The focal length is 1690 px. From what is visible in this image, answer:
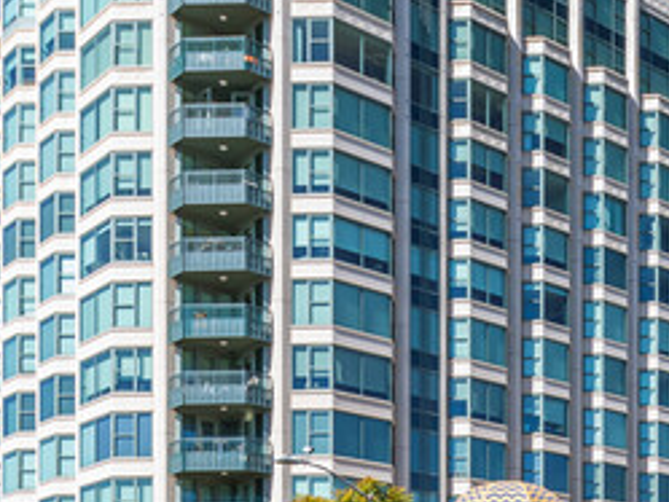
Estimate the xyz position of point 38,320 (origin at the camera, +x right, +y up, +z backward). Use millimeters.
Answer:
(-13856, -3320, -81652)

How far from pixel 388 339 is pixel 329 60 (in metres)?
12.5

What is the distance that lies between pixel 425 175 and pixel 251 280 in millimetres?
10962

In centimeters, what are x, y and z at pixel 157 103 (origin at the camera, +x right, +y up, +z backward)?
(-764, 641, -7492)

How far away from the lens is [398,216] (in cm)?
7715

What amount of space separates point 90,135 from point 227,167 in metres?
6.47

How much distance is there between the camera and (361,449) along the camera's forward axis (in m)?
72.6

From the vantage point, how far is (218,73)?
73.8m

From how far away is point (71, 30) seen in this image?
81575 millimetres

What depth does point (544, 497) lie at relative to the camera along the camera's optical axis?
62.3 metres

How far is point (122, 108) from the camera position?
75.4 metres

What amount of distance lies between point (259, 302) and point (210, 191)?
5131mm

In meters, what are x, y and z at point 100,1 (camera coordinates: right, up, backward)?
(-10.39, 11.19, -77.68)

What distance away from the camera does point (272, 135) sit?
74.0 metres

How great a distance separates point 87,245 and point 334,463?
1531 cm

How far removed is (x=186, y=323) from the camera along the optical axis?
238 ft

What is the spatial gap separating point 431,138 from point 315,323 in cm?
1248

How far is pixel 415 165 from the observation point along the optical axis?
78.9 metres
